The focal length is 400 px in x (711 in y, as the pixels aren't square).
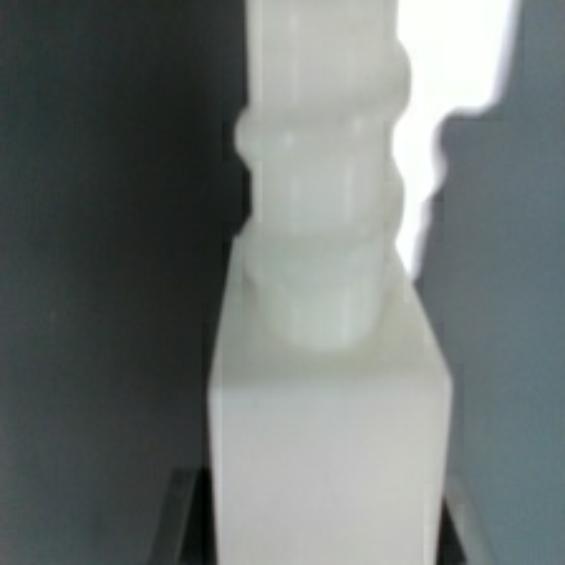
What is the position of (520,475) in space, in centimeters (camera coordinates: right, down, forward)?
(9.3, 4.4, 15.9)

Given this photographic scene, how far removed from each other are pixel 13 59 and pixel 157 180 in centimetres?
3.8

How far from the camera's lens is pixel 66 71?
0.10 m

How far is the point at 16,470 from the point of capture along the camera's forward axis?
0.417 ft

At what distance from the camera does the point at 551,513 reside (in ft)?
0.55

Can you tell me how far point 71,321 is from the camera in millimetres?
118

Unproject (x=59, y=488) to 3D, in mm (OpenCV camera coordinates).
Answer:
(-74, 39, 131)

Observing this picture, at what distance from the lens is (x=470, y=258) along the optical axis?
0.434ft

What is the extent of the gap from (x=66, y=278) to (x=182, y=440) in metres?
0.04

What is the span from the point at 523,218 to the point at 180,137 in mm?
110

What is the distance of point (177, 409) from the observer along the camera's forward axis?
0.13m

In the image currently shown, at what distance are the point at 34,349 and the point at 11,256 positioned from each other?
1.7 centimetres

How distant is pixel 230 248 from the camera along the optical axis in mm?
120

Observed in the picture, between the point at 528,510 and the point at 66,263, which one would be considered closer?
the point at 66,263

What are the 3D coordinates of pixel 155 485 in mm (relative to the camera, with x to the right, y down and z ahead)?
(-45, 40, 136)

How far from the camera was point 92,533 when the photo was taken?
13.7cm

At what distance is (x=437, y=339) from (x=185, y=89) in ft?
0.31

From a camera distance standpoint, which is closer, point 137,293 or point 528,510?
point 137,293

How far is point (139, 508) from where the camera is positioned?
137 millimetres

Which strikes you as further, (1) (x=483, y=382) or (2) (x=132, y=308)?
(1) (x=483, y=382)

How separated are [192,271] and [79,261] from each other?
31mm
